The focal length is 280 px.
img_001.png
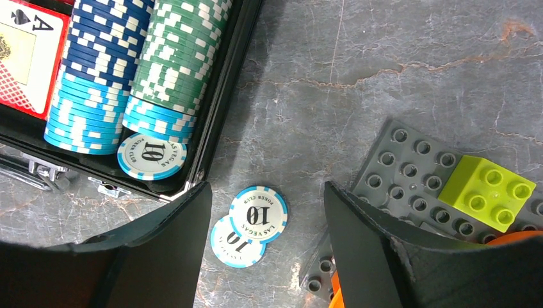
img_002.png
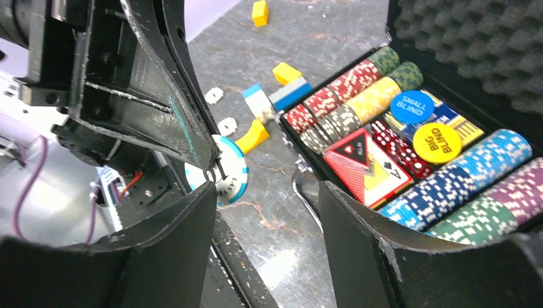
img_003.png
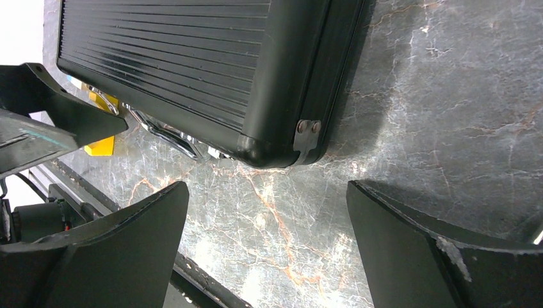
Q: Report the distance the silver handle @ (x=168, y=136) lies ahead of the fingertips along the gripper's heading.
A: 0.095 meters
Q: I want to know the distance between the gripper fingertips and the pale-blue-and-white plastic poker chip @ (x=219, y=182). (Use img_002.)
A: 0.026 meters
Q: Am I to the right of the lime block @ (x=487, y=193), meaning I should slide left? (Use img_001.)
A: no
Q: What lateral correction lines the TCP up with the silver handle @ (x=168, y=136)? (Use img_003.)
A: 0.094 meters to the left
